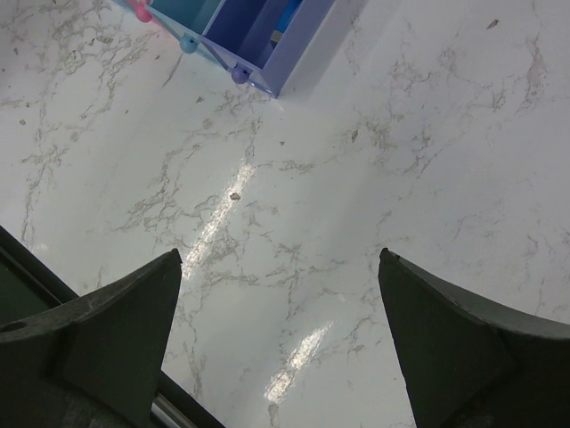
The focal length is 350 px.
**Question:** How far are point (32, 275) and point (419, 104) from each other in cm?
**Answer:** 53.6 centimeters.

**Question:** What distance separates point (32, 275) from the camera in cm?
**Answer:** 47.1 centimeters.

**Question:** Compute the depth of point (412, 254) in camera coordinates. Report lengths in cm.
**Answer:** 36.1 centimeters.

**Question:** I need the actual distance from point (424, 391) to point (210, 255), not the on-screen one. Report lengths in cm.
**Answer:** 33.5 centimeters.

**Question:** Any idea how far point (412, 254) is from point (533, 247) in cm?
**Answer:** 11.3 centimeters.

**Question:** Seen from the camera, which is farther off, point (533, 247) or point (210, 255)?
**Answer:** Point (210, 255).

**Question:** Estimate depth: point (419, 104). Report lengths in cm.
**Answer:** 36.4 centimeters.

